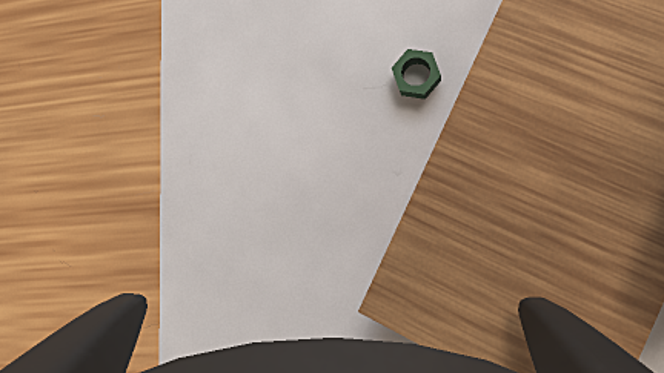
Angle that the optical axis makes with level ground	77 deg
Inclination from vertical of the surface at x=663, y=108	90 deg
